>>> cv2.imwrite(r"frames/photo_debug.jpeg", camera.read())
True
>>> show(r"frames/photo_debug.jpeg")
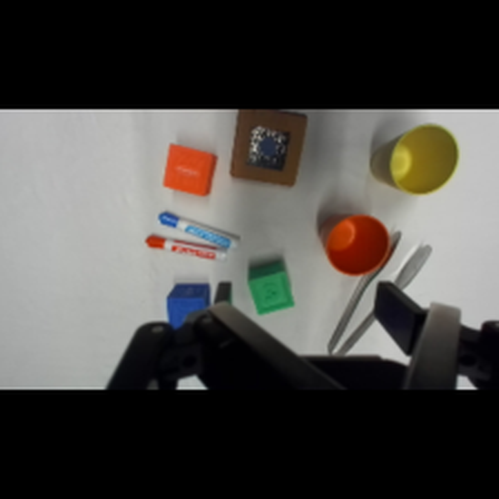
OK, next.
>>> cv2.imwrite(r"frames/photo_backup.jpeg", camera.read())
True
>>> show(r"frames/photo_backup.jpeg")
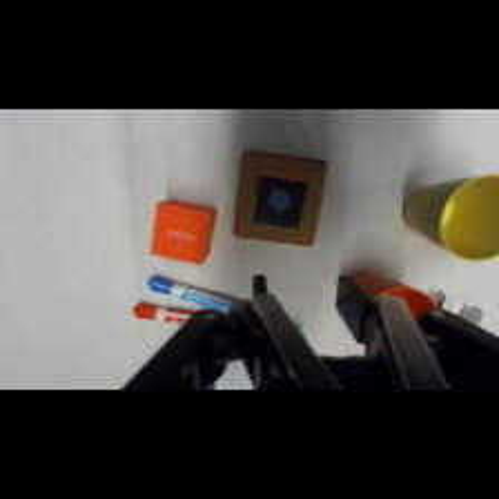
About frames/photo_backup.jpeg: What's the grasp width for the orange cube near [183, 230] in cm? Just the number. 5.7
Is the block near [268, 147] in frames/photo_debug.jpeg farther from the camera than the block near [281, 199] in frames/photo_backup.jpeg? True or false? True
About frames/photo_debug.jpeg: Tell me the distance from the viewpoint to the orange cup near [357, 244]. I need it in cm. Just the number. 40.9
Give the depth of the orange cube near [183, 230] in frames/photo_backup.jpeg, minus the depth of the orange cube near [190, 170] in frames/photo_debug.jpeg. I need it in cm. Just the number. -7.1
